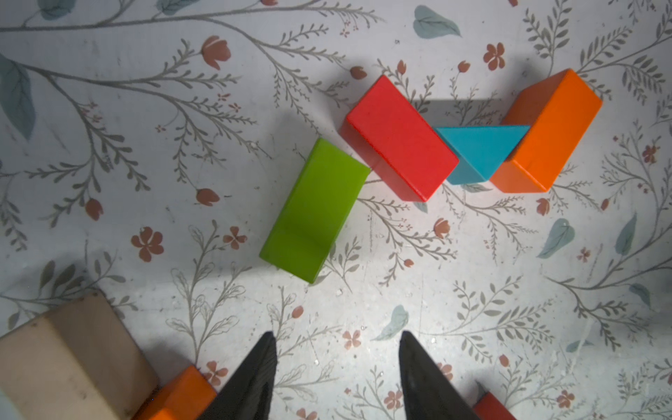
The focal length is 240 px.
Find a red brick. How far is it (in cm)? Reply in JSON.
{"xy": [401, 137], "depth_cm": 11.7}
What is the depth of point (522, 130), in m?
0.126
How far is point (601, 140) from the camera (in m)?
0.169
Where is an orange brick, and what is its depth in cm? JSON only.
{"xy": [548, 130], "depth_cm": 12.9}
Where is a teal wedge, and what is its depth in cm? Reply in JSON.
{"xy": [480, 145], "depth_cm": 12.3}
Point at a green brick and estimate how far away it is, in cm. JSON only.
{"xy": [314, 209], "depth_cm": 11.2}
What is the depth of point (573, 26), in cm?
16.1
